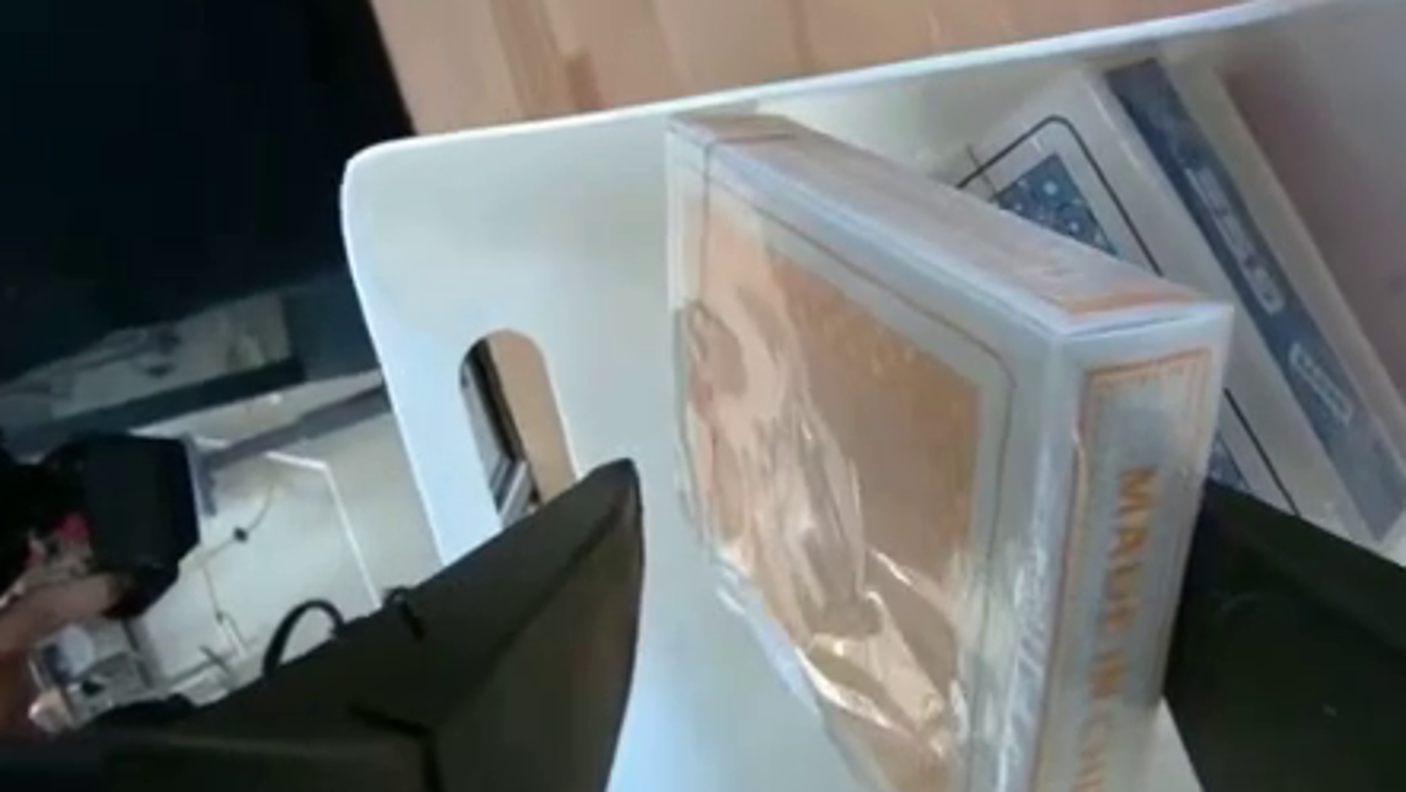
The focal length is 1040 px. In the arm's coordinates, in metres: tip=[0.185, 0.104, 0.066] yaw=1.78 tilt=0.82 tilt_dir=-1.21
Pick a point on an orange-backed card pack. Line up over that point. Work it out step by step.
Orange-backed card pack: at (952, 380)
Spot straight below the gripper: (910, 517)
Offset right in the picture ≈ 0.009 m
Offset up in the picture ≈ 0.023 m
Picture right, in the arm's axes = (cos(yaw), sin(yaw)) = (cos(1.78), sin(1.78)) = (-0.208, 0.978)
Picture up, in the arm's axes = (-sin(yaw), cos(yaw)) = (-0.978, -0.208)
Move = offset right * picture right + offset up * picture up = 0.009 * (-0.208, 0.978) + 0.023 * (-0.978, -0.208) = (-0.024, 0.004) m
Target = tip + move = (0.185, 0.104) + (-0.024, 0.004) = (0.161, 0.108) m
Length of the move = sqrt((-0.024)^2 + 0.004^2) = 0.024 m
Lined up to begin with (within 0.02 m)? 0.024 >= 0.02, so no
